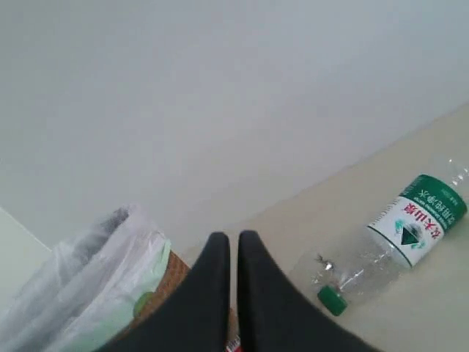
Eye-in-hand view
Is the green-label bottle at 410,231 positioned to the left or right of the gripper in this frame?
right
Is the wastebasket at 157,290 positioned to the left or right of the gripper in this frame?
left
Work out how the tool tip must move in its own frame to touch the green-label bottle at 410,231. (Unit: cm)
19.9 to the right, 14.1 down and 24.6 forward
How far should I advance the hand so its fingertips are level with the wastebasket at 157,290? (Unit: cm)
27.2
